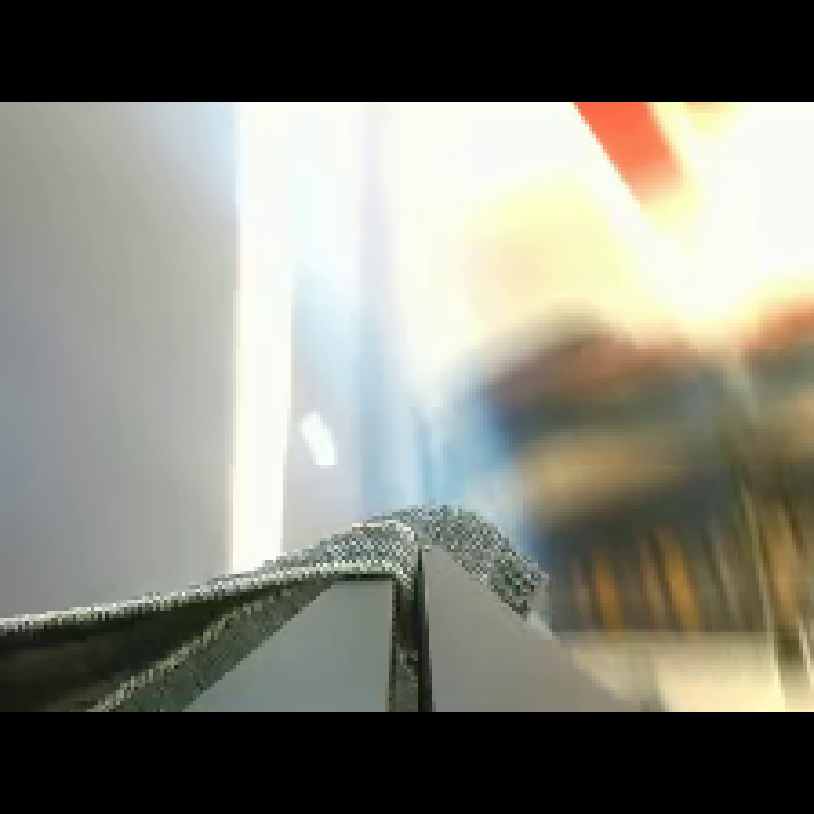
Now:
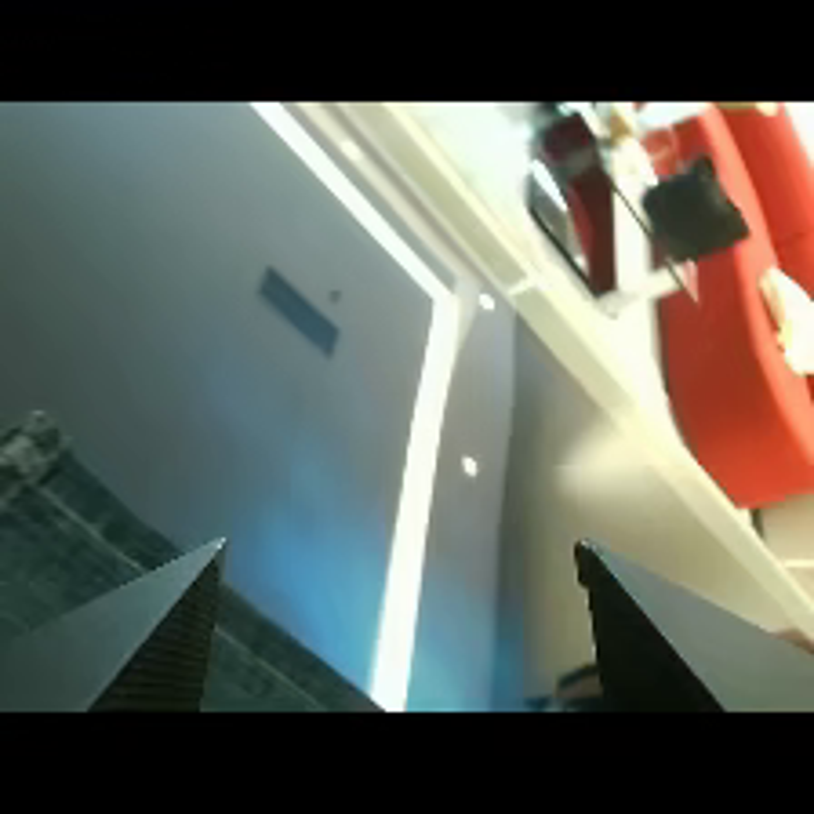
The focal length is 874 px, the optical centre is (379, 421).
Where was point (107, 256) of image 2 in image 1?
out of view
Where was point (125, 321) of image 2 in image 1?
out of view
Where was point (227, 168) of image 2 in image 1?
out of view
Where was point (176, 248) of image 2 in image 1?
out of view
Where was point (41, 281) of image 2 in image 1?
out of view
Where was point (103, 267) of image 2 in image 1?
out of view
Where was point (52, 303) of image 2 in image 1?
out of view
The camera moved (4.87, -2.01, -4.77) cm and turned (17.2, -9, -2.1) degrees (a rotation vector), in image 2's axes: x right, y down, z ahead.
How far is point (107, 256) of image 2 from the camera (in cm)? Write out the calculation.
Match in image 1: out of view, so can't triangulate
Estimated depth ~ 43.8 cm
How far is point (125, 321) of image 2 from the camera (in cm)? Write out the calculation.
Match in image 1: out of view, so can't triangulate
Estimated depth ~ 43.1 cm
